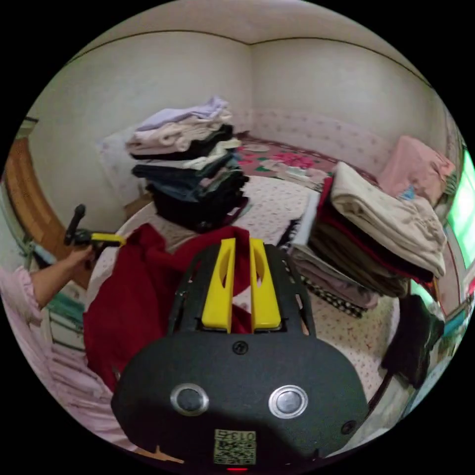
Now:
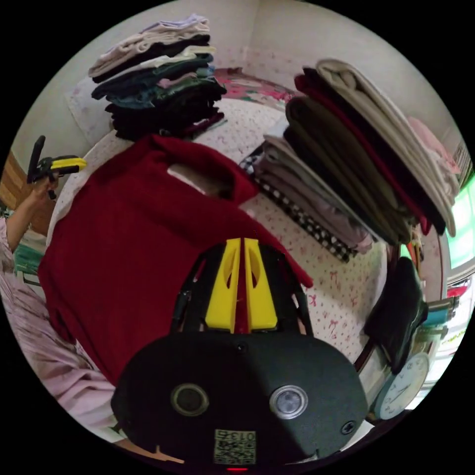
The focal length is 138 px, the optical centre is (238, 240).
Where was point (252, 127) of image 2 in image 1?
[273, 209]
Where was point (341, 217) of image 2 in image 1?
[351, 289]
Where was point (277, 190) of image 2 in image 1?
[303, 275]
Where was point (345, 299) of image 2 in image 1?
[361, 345]
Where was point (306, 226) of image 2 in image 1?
[325, 298]
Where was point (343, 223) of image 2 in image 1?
[353, 293]
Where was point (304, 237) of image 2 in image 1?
[325, 306]
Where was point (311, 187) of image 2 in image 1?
[327, 273]
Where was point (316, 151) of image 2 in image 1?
[330, 256]
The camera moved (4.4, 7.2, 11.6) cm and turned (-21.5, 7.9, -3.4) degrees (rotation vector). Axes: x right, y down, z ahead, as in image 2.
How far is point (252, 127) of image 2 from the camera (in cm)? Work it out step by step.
In image 1: (273, 209)
Lens distortion: too large to triangulate
Depth ≈ 41.3 cm
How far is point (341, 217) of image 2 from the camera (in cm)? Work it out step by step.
In image 1: (351, 289)
Lens distortion: too large to triangulate
Depth ≈ 23.1 cm
